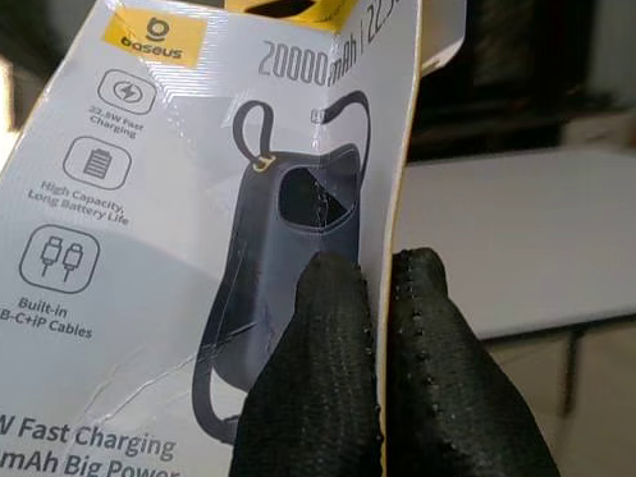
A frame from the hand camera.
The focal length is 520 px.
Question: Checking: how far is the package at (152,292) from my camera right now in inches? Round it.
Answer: 5 inches

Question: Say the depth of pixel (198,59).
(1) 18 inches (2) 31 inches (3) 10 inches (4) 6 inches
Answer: 4

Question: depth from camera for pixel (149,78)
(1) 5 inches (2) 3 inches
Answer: 1

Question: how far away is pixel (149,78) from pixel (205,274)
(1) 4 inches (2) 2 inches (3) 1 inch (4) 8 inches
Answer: 2

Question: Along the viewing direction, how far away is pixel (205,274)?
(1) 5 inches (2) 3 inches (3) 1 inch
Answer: 1

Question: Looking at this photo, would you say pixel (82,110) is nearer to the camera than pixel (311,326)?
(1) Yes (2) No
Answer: 2

